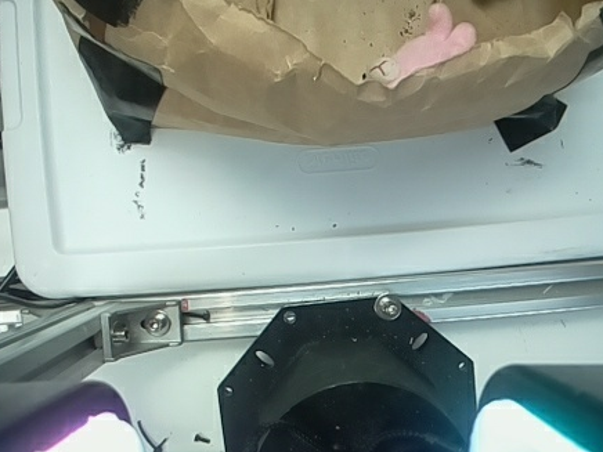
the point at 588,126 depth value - 310 millimetres
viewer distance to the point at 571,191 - 307 millimetres
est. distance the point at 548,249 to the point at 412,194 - 98 millimetres
